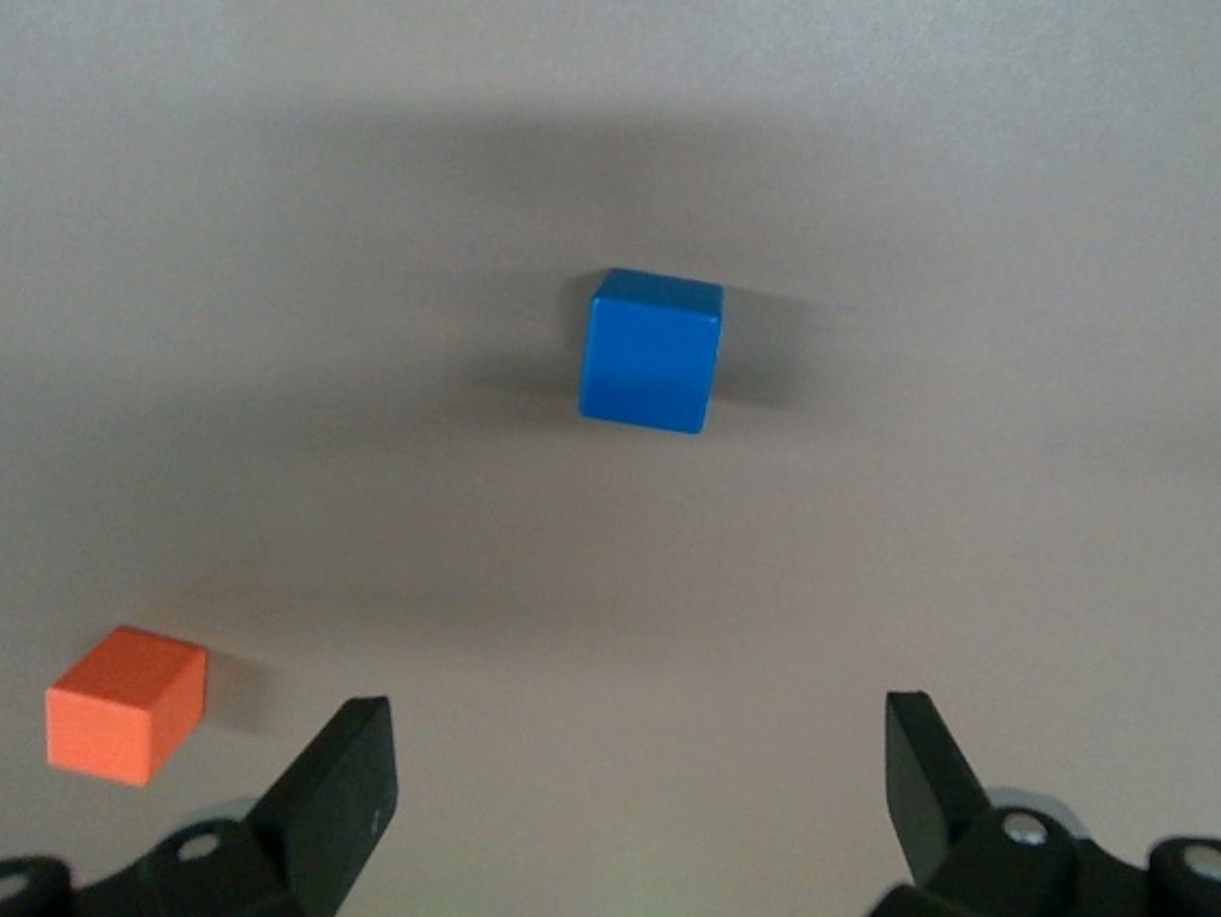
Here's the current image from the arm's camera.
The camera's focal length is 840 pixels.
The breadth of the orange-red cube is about 2.9 inches.
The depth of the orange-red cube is 15.9 inches.
